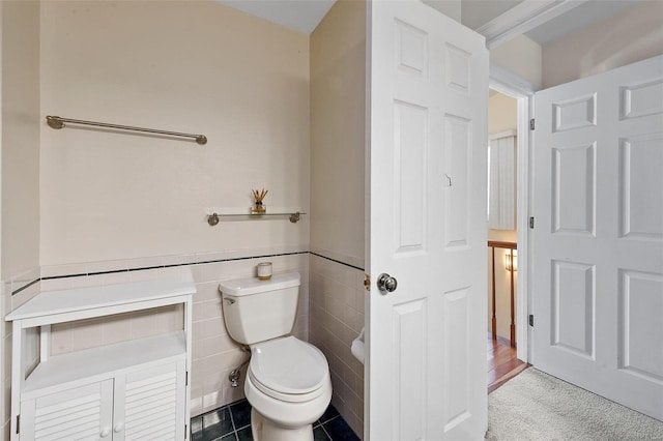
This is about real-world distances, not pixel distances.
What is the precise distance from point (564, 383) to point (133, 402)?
2526 mm

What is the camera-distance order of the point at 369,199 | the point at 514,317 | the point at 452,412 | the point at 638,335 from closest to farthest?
the point at 369,199 → the point at 452,412 → the point at 638,335 → the point at 514,317

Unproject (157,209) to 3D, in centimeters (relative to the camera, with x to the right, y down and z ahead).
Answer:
(-94, -6, 150)

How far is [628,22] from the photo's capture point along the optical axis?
169cm

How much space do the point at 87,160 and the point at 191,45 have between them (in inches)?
33.3

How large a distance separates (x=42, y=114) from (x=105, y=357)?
44.5 inches

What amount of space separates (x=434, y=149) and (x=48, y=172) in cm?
173

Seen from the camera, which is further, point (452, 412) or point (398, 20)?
point (452, 412)

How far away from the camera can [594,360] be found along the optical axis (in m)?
1.75

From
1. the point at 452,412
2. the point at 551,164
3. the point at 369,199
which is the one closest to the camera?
the point at 369,199

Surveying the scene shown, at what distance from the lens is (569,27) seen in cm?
190

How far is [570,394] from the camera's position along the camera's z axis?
5.76ft

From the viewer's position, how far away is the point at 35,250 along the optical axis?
120 cm

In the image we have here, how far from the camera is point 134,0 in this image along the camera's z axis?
1432 mm

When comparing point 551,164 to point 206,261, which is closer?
point 206,261

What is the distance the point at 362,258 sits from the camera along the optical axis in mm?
1438

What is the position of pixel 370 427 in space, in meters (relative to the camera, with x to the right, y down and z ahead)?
(0.14, 0.75, 1.01)

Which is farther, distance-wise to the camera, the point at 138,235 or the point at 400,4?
the point at 138,235

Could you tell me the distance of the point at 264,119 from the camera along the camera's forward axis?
5.93ft

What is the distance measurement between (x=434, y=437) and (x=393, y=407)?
326 mm

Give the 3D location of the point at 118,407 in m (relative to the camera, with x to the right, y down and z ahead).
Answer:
(-0.88, 0.77, 1.15)

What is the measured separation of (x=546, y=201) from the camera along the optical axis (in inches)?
78.3

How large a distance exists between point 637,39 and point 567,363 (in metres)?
2.08
